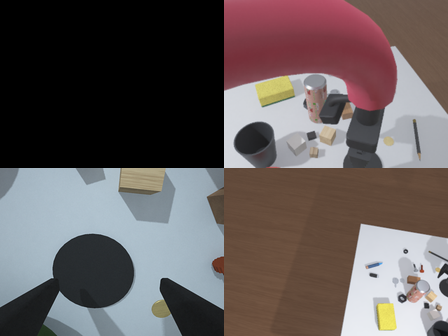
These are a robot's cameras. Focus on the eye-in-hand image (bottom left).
Please report the distance between the lens and the coin at column 160, row 309. Answer: Around 16.5 centimetres.
Please report the distance between the lens and pixel column 71, row 213. Answer: Around 13.3 centimetres.
Please report the distance between the lens and the coaster at column 93, row 270. Answer: Around 14.8 centimetres.
Please report the distance between the lens and the cube at column 141, row 180. Answer: Around 9.7 centimetres.
Please report the distance between the lens and pixel column 52, row 172. Answer: Around 12.3 centimetres.
Please report the distance between the lens and pixel column 92, row 240. Answer: Around 13.7 centimetres.
Out of pixel column 61, row 291 and pixel column 44, row 215, which is closer in? Answer: That would be pixel column 44, row 215.
